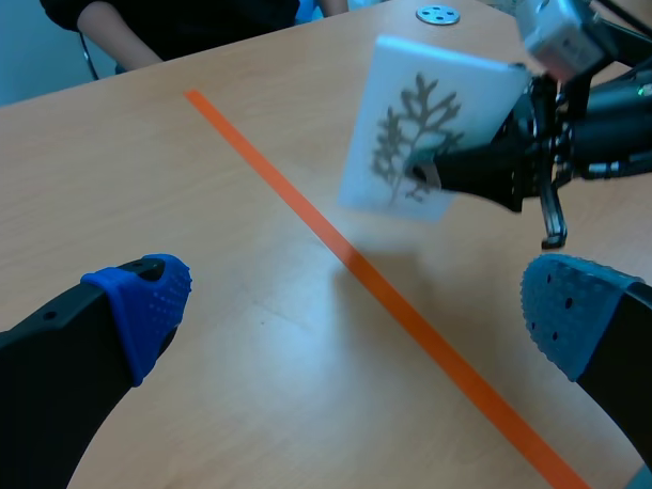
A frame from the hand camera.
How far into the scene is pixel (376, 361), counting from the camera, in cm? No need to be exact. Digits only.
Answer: 32
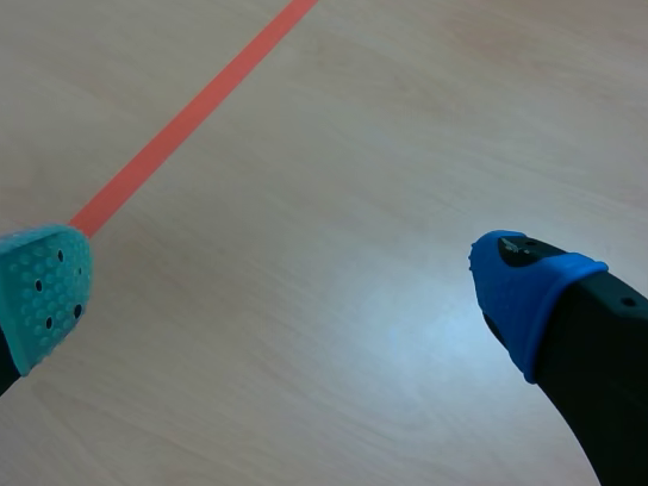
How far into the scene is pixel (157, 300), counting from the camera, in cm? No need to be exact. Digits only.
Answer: 29
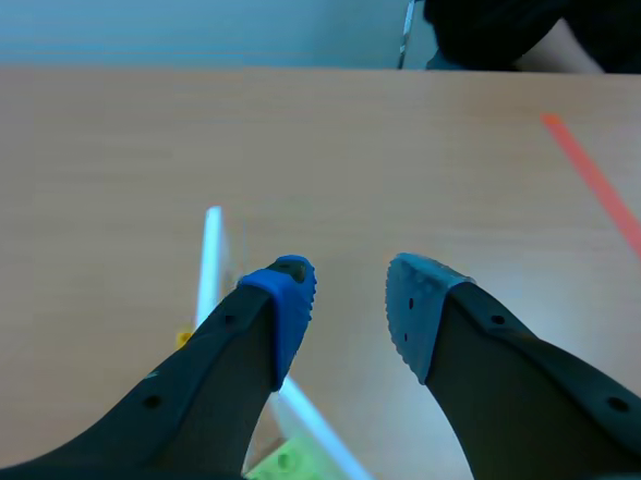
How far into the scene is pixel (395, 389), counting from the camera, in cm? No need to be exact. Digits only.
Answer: 24
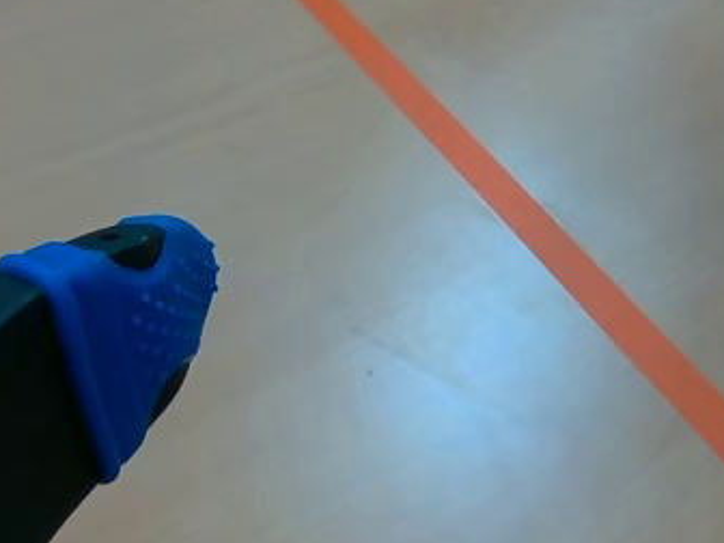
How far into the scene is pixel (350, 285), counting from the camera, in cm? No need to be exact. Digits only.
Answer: 37
